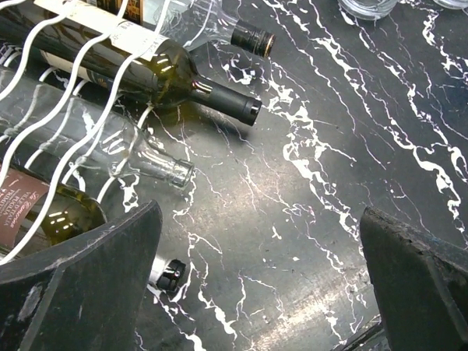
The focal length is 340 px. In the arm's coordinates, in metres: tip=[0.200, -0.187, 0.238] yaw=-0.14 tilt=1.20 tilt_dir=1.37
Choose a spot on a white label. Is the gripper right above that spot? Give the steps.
White label: at (132, 37)
Where the gripper would land: (227, 249)
Error right in the image ≈ -0.104 m
Error up in the image ≈ 0.192 m
Image right, in the arm's axes = (cos(yaw), sin(yaw)) = (cos(-0.14), sin(-0.14)) = (0.990, -0.140)
Image up, in the arm's axes = (-sin(yaw), cos(yaw)) = (0.140, 0.990)
Move = error right × image right + error up × image up = -0.104 × (0.990, -0.140) + 0.192 × (0.140, 0.990) = (-0.076, 0.205) m
New position = tip + move = (0.200, -0.187) + (-0.076, 0.205) = (0.124, 0.018) m
Length of the move = √((-0.076)² + 0.205²) = 0.219 m
Lined up (within 0.02 m)? 0.219 ≥ 0.02, so no
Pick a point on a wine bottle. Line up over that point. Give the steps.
Wine bottle: at (199, 23)
Where the gripper would land: (227, 249)
Error right in the image ≈ -0.043 m
Error up in the image ≈ 0.238 m
Image right, in the arm's axes = (cos(yaw), sin(yaw)) = (cos(-0.14), sin(-0.14)) = (0.990, -0.140)
Image up, in the arm's axes = (-sin(yaw), cos(yaw)) = (0.140, 0.990)
Move = error right × image right + error up × image up = -0.043 × (0.990, -0.140) + 0.238 × (0.140, 0.990) = (-0.009, 0.242) m
New position = tip + move = (0.200, -0.187) + (-0.009, 0.242) = (0.191, 0.055) m
Length of the move = √((-0.009)² + 0.242²) = 0.242 m
Lined up to begin with (within 0.02 m)? 0.242 ≥ 0.02, so no
